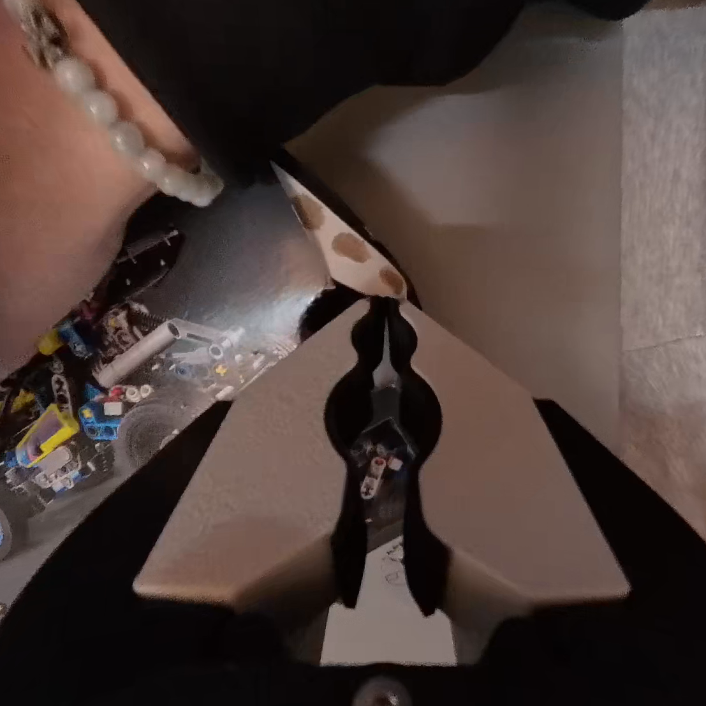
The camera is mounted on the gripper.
1. Depth reading at pixel (x=22, y=662)?
A. 9.7 cm
B. 6.0 cm
B. 6.0 cm
2. Depth of pixel (x=95, y=502) from the viewer?
A. 18.0 cm
B. 8.9 cm
C. 4.4 cm
A. 18.0 cm
3. What's the as-the-crow-flies distance from pixel (x=22, y=662) to pixel (x=535, y=145)?
A. 3.5 cm
B. 12.5 cm
C. 23.7 cm
D. 6.6 cm
C. 23.7 cm
4. Pixel (x=157, y=482) is how far from the camera?
A. 8.2 cm
B. 12.5 cm
C. 5.4 cm
D. 19.0 cm
A. 8.2 cm
